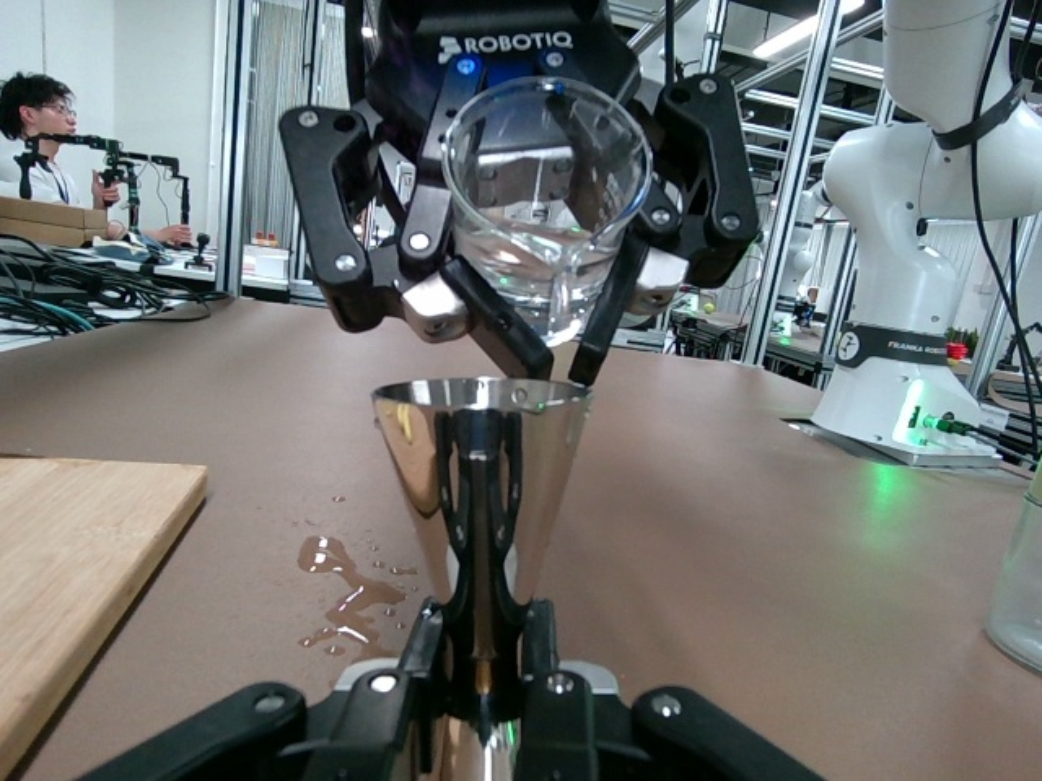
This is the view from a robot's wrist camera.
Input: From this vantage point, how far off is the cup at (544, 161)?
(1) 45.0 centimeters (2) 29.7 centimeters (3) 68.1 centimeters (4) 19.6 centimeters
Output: 4
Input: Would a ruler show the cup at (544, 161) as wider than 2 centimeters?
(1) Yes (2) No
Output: 1
